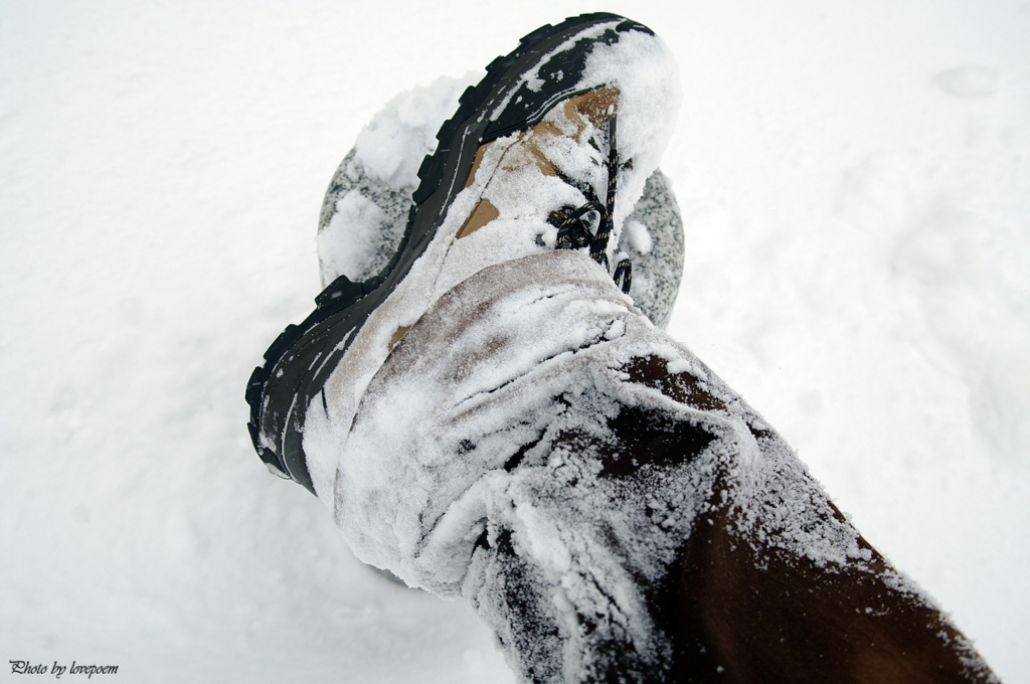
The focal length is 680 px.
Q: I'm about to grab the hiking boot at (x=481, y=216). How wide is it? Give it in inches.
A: Around 5 inches.
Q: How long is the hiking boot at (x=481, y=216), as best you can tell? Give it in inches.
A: Around 11 inches.
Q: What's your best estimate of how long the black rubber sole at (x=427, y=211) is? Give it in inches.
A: Around 11 inches.
